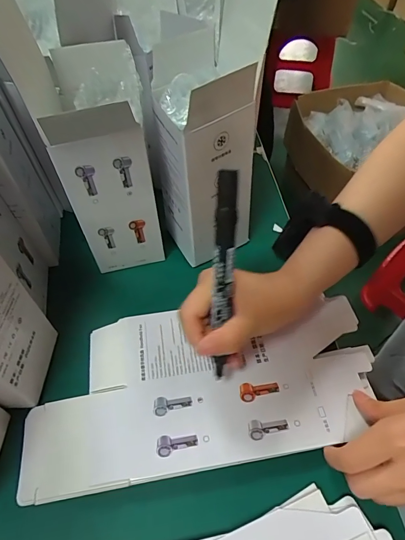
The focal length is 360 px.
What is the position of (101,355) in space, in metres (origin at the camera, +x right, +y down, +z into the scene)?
(-0.091, 0.077, 0.328)

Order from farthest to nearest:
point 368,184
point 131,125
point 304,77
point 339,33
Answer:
point 304,77, point 339,33, point 368,184, point 131,125

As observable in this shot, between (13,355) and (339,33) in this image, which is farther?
(339,33)

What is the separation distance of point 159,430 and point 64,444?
0.074m

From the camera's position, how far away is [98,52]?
29.1 cm

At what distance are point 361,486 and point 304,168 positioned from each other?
1.342 metres

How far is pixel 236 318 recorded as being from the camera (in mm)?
261

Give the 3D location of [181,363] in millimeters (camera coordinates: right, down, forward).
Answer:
(-19, 81, 318)

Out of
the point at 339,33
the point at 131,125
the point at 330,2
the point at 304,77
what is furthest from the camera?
the point at 304,77

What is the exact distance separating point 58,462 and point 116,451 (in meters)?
0.044

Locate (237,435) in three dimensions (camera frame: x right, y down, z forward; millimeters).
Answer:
(27, 128, 281)

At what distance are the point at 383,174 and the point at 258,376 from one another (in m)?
0.201

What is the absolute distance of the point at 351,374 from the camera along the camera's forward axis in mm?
315

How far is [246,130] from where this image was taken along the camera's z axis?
0.988ft

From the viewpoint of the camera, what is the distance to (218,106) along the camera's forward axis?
262mm

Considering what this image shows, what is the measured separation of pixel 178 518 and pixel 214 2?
18.36 inches

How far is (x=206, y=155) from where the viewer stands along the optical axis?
0.953 ft

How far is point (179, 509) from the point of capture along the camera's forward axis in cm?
26.6

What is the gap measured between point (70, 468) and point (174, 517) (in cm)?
8.4

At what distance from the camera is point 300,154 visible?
4.645 feet

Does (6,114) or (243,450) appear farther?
(6,114)

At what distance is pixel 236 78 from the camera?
0.255 m

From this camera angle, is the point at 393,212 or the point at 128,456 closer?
the point at 128,456
